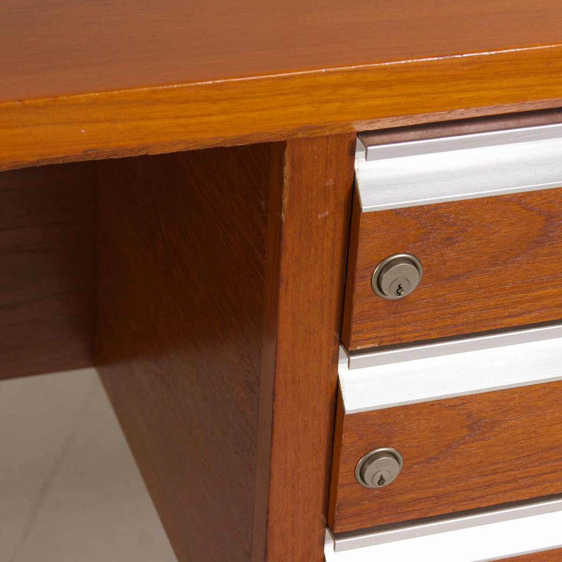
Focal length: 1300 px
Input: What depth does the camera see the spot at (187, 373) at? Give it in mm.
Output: 889 millimetres
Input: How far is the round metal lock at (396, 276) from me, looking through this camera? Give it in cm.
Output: 68.4 centimetres
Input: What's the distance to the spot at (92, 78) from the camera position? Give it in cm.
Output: 59.5 centimetres
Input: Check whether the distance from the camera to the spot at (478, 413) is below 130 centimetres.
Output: yep
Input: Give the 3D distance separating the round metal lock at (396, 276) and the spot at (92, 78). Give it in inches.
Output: 7.6 inches
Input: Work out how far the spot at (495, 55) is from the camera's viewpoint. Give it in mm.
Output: 640 millimetres
